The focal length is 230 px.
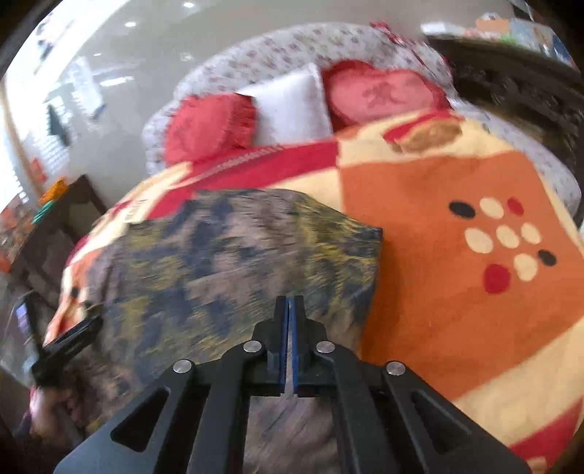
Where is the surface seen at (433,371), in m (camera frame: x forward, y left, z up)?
(0.108, -0.093, -0.083)

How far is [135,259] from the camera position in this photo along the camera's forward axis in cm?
21.9

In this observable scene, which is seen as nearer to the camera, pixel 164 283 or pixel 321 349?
pixel 321 349

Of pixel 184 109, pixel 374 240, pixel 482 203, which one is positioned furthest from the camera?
pixel 184 109

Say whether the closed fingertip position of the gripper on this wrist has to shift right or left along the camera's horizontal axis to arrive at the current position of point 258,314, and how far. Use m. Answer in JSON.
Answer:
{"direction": "left", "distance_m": 0.022}

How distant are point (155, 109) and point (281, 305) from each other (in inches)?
51.23

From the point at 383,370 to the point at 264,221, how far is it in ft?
0.454

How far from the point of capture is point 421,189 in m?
0.181

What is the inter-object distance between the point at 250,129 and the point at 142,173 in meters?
1.055

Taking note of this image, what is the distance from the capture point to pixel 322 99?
573mm

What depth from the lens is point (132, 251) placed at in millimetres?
228

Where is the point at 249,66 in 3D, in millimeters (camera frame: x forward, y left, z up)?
(587, 146, 619)

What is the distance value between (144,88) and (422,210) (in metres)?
1.354

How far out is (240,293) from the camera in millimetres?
150

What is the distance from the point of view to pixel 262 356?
0.073 metres

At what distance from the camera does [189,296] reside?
16.5 cm

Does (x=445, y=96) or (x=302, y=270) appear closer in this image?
(x=302, y=270)

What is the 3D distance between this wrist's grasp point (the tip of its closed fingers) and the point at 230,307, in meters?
0.048

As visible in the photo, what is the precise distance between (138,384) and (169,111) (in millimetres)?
950

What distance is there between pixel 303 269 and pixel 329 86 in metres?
0.686

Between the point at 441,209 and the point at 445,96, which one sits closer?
the point at 441,209

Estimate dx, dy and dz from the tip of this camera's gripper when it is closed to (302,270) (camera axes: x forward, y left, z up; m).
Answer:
(0.014, -0.006, 0.020)

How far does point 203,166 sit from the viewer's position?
0.384 meters

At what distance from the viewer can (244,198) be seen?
0.202 m

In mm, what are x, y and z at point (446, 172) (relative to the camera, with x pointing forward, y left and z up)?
(192, -169, 79)

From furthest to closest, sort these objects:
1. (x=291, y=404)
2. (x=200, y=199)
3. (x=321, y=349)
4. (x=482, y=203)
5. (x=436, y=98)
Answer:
(x=436, y=98) → (x=200, y=199) → (x=482, y=203) → (x=291, y=404) → (x=321, y=349)

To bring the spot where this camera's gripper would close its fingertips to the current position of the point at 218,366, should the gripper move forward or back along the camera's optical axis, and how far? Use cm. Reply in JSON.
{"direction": "back", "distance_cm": 6.5}
